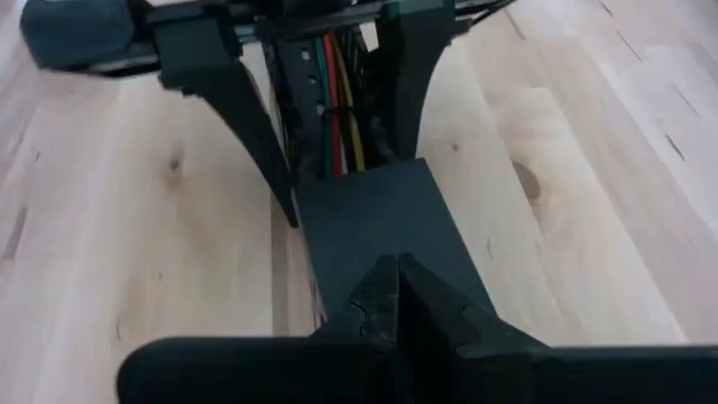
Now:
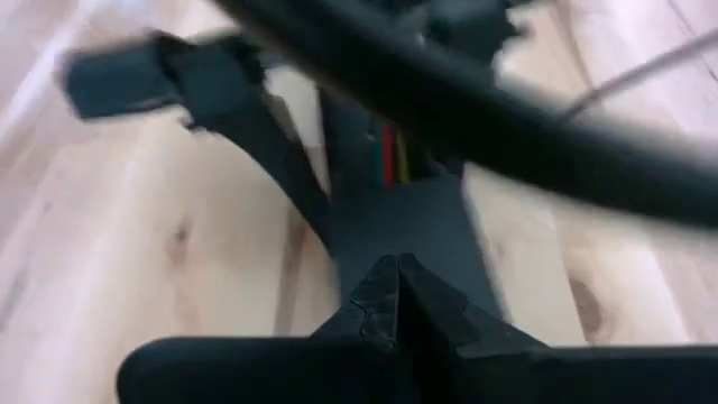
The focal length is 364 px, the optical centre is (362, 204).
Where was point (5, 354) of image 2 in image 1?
[21, 276]
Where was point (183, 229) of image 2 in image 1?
[175, 159]
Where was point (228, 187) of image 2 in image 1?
[211, 122]
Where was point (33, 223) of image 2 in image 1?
[24, 170]
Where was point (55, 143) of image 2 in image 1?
[32, 101]
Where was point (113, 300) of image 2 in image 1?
[119, 221]
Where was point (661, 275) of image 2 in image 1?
[582, 153]
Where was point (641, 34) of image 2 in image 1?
out of view
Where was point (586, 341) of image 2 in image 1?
[530, 205]
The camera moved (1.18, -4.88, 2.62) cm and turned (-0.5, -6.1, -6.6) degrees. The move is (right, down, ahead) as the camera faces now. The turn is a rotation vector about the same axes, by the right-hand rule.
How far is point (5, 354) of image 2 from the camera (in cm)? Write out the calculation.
Same point in image 1: (21, 276)
Lens distortion: small
Without the rotation = (21, 276) rotated by (0.5, 6.1, 6.6) degrees = (83, 233)
Shift in y = 233 − 354 = -121 px
Pixels from centre = 233 − 204 = 29 px
Depth = (focal length × move down − pixels from centre × move ahead) / shift = (364 × (-4.88) − 29 × 2.62) / (-121) = (-1776.32 − 75.98) / (-121) = -1852.3 / (-121) = 15.3 cm
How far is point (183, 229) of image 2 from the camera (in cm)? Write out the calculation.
Same point in image 1: (175, 159)
Lens distortion: small
Without the rotation = (175, 159) rotated by (0.5, 6.1, 6.6) degrees = (227, 140)
Shift in y = 140 − 229 = -89 px
Pixels from centre = 140 − 204 = -64 px
Depth = (focal length × move down − pixels from centre × move ahead) / shift = (364 × (-4.88) − (-64) × 2.62) / (-89) = (-1776.32 − (-167.68)) / (-89) = -1608.64 / (-89) = 18.1 cm
